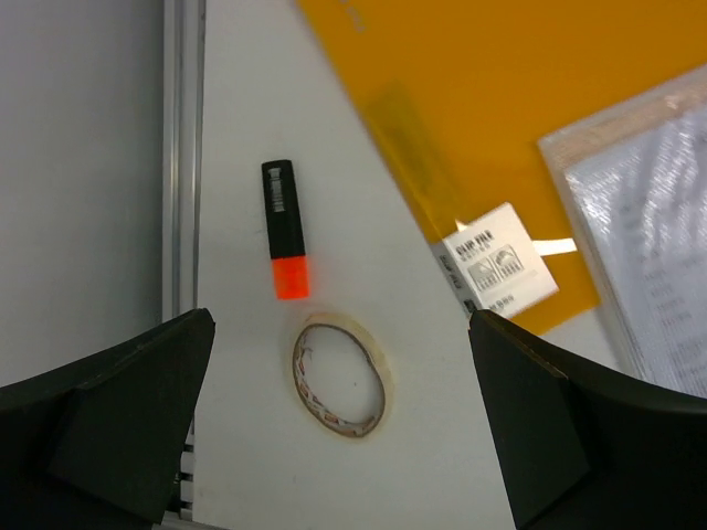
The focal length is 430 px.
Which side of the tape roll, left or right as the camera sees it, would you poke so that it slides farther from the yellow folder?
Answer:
Right.
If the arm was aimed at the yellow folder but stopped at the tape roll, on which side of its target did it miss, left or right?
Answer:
Left.
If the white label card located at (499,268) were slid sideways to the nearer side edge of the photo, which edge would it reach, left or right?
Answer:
Right.
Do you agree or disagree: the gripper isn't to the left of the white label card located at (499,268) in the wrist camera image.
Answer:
Disagree.
